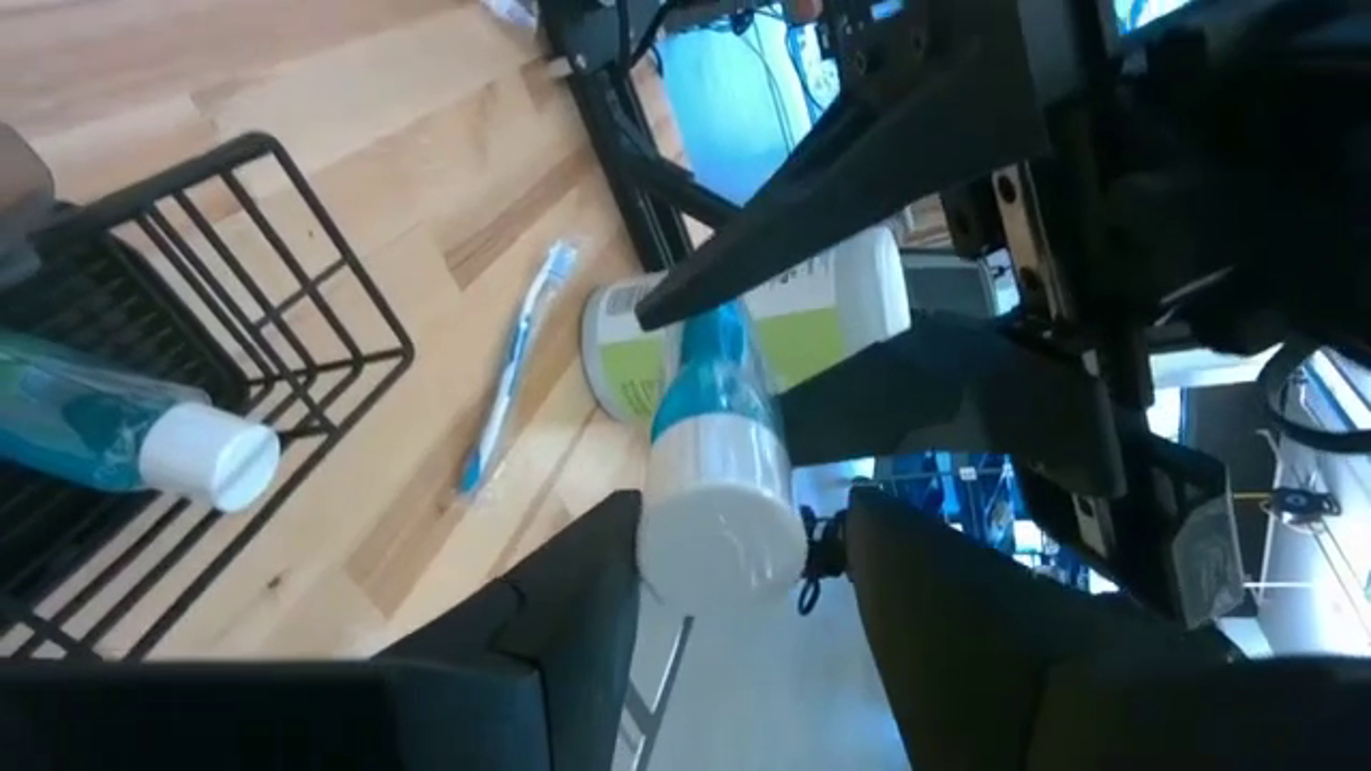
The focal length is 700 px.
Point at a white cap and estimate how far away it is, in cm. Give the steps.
Position in the image: (206, 452)
Edges: (195, 497), (224, 412)
Apparent span = √((224 - 195)² + (497 - 412)²) = 90 px
Physical span ≈ 2.1 cm
Distance from the camera = focal length × physical span / apparent span = 700 × 2.1 / 90 = 16.3 cm
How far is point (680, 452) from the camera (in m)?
0.097
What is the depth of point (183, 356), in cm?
24.7
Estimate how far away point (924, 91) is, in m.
0.116
